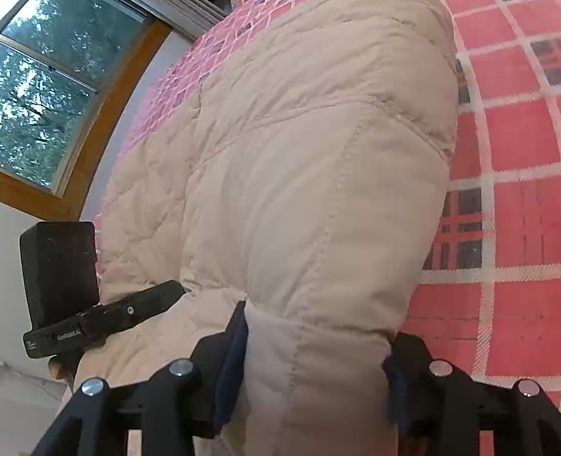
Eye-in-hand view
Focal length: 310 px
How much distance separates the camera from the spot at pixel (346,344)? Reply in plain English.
Measured from the camera, the spot at pixel (346,344) is 0.084 metres away.
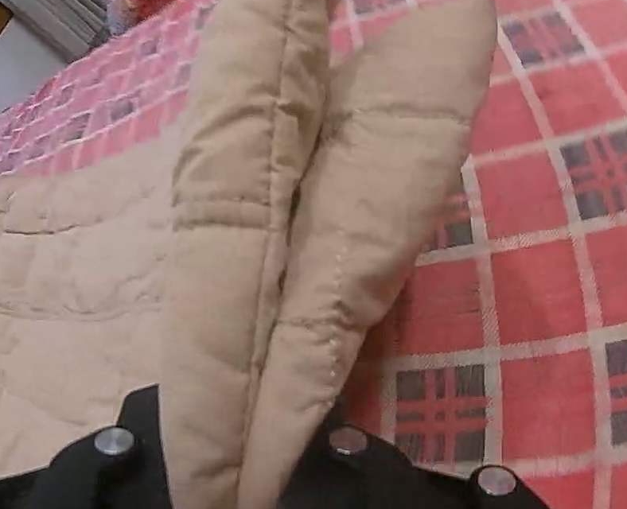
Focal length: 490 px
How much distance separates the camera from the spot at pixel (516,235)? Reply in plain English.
Measured from the camera, the spot at pixel (516,235) is 0.211 metres away.
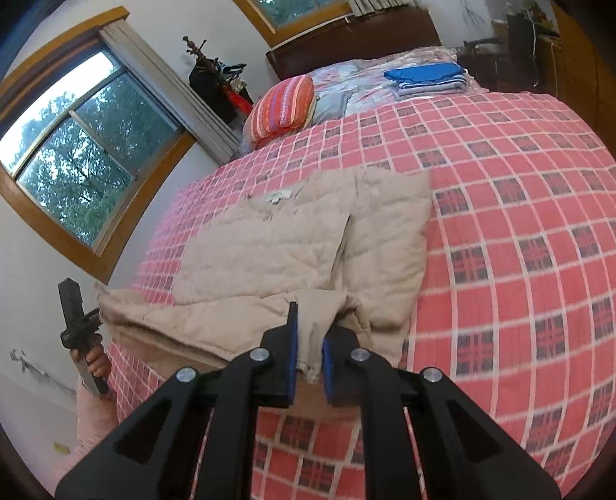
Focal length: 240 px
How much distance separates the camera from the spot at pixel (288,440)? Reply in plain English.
Measured from the camera, the spot at pixel (288,440) is 0.203 metres away.
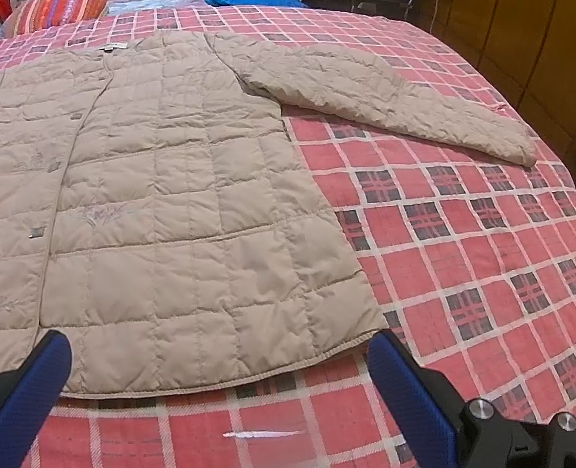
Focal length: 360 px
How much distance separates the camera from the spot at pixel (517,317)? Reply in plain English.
Measured from the camera, the spot at pixel (517,317) is 0.284 metres away.
